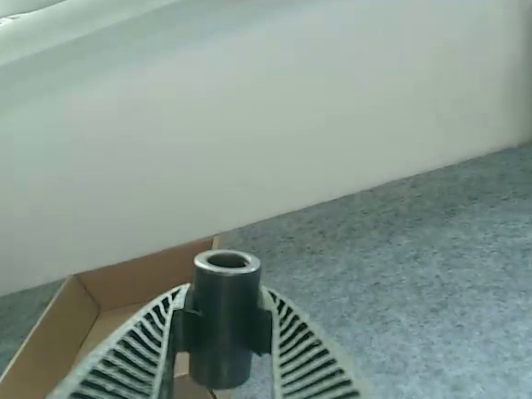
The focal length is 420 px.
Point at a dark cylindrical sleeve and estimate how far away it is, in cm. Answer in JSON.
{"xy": [225, 333], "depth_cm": 11.2}
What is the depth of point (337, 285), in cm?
34.0
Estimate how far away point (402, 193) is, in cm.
43.0
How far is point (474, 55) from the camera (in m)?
0.401
